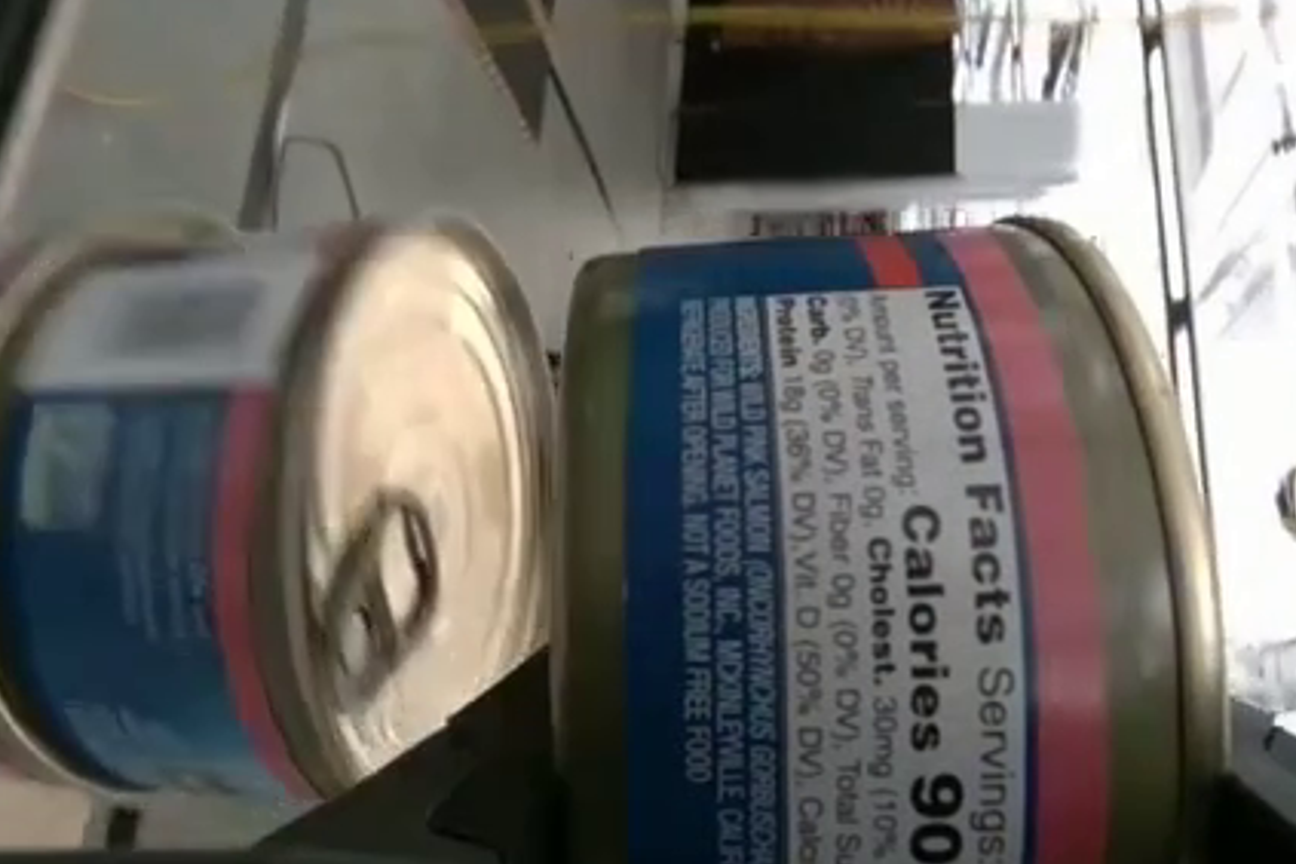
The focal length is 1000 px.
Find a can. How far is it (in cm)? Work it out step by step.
Location: (893, 669)
Opposite edges: (561, 622), (1214, 617)
Size in the image = √((1214 − 561)² + (622 − 617)²) = 653 px
Actual size ≈ 4.7 cm
Distance from the camera = focal length × actual size ÷ size in the image = 1000 × 4.7 ÷ 653 = 7.2 cm
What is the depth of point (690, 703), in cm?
6.9
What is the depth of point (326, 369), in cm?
11.2
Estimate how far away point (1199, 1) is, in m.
3.929
